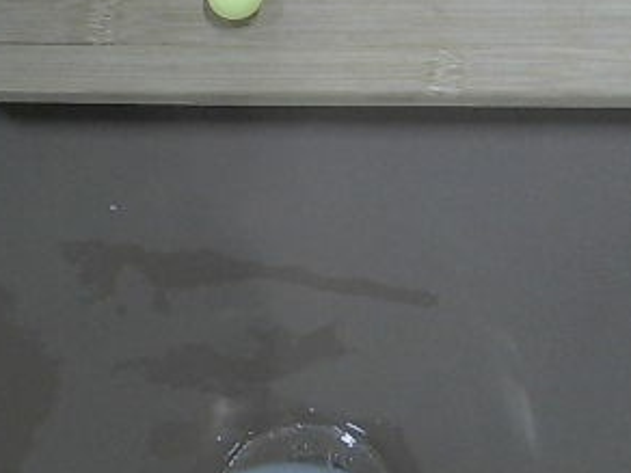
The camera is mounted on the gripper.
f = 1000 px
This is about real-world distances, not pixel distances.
distance point (x=297, y=147) to point (x=202, y=63):
5 cm
point (x=202, y=63) camera distance:
38 cm
point (x=554, y=255) distance to camera:
39 cm
point (x=318, y=199) range from camera:
39 cm
